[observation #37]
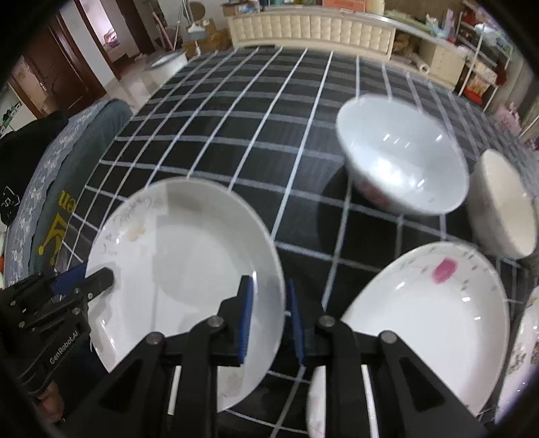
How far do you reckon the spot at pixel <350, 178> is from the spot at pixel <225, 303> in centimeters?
~14.3cm
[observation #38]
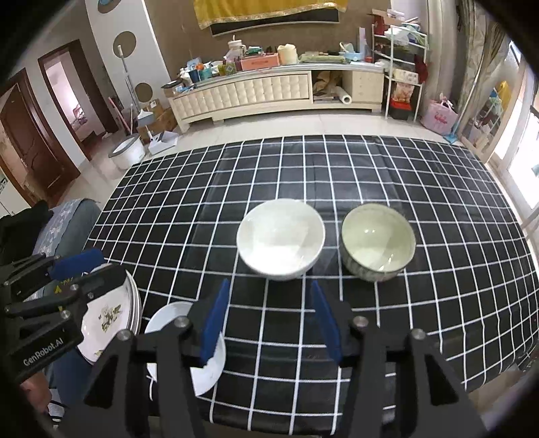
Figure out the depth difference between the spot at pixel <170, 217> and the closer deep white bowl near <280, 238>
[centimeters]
~8.0cm
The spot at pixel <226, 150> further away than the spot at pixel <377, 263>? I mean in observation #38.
Yes
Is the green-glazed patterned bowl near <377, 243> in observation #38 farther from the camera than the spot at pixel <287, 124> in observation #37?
Yes
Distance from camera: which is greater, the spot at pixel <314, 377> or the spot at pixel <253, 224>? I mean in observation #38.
The spot at pixel <253, 224>
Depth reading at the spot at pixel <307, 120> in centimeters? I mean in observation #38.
~134.7cm
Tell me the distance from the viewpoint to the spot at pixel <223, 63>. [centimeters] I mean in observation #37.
~28.8cm
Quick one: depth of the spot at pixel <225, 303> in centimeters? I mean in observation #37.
~9.1cm
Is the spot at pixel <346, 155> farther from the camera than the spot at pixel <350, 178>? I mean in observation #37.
No
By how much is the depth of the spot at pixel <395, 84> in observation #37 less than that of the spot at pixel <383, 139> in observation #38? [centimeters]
20.5cm
